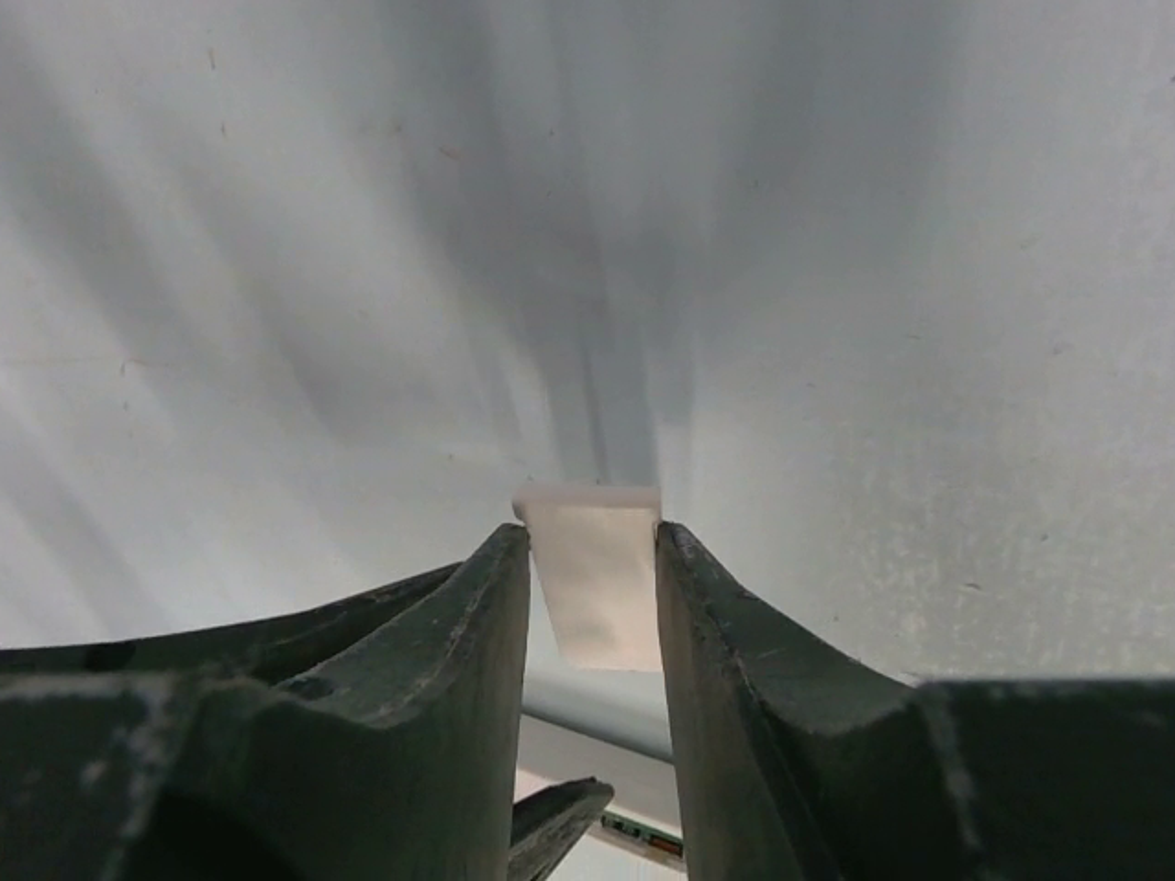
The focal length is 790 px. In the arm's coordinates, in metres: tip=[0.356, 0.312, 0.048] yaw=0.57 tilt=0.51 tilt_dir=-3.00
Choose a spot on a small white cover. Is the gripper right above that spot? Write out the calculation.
Small white cover: at (597, 591)
Spot straight below the gripper: (592, 534)
Gap right in the image: about 0.001 m
Gap up in the image: about -0.016 m
Image right, in the arm's axes = (cos(yaw), sin(yaw)) = (cos(0.57), sin(0.57)) = (0.842, 0.540)
Image up, in the arm's axes = (-sin(yaw), cos(yaw)) = (-0.540, 0.842)
Move = gap right * image right + gap up * image up = 0.001 * (0.842, 0.540) + (-0.016) * (-0.540, 0.842) = (0.009, -0.013) m
New position = tip + move = (0.356, 0.312) + (0.009, -0.013) = (0.365, 0.299) m
Length of the move = sqrt(0.009^2 + (-0.013)^2) = 0.016 m
Lined up (within 0.02 m)? 0.016 < 0.02, so yes
